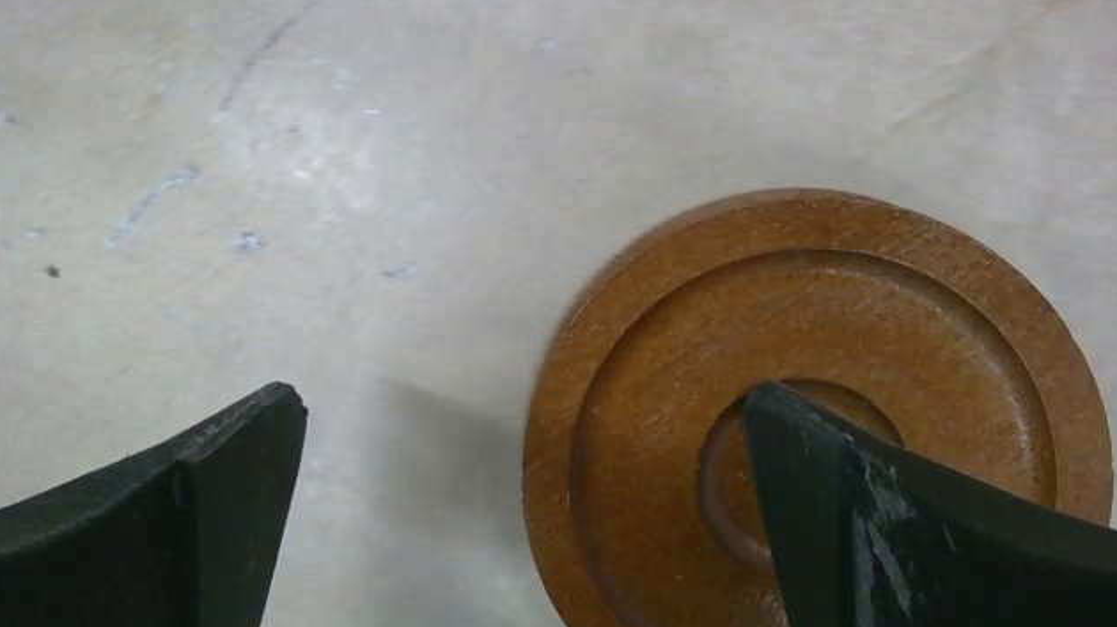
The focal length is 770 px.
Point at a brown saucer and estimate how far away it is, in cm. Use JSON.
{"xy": [816, 289], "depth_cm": 14.5}
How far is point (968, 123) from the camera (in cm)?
15.9
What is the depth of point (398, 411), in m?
0.18
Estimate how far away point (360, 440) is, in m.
0.18
